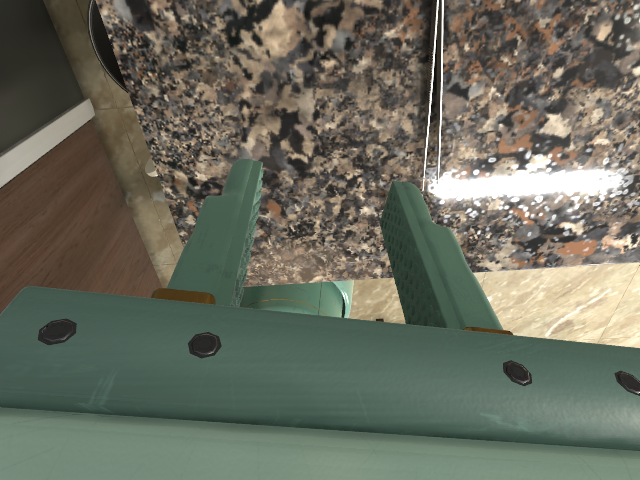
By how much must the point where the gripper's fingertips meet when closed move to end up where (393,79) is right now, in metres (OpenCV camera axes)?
(0.045, -0.085, 0.099)

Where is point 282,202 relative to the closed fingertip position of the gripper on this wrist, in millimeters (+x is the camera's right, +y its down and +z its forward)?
(-31, -11, 152)

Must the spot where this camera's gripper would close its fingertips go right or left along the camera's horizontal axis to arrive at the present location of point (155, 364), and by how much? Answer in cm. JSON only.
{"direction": "left", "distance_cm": 2.5}

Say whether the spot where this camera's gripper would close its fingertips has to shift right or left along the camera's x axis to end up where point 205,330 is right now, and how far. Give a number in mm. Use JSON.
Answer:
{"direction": "left", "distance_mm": 19}

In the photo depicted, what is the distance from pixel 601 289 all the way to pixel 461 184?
5.638 feet

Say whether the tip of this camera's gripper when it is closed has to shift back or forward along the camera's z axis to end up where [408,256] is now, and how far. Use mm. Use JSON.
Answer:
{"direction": "back", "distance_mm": 31}

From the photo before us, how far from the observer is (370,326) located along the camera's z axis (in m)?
0.07

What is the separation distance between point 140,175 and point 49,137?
13.22 inches

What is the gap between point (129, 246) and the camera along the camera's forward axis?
4.410 ft

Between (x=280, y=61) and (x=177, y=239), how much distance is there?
131.1 cm

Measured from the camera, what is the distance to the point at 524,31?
235 mm

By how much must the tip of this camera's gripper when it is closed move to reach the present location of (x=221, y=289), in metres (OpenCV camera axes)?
(-0.023, 0.029, -0.065)

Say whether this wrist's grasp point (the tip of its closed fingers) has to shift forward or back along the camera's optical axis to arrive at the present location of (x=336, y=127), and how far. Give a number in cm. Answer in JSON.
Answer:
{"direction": "forward", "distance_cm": 11.7}

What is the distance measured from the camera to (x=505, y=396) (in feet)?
0.20

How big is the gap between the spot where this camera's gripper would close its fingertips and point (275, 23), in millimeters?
138

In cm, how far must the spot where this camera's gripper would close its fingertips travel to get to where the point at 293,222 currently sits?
16.5

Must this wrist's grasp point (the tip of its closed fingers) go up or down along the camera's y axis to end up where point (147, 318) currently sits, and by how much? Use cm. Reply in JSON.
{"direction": "down", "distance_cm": 3.0}

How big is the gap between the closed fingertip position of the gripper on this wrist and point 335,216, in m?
0.16

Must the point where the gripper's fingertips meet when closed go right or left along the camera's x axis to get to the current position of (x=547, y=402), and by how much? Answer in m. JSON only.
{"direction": "right", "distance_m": 0.034}

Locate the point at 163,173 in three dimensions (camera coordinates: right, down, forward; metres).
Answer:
(-0.115, -0.049, 0.288)
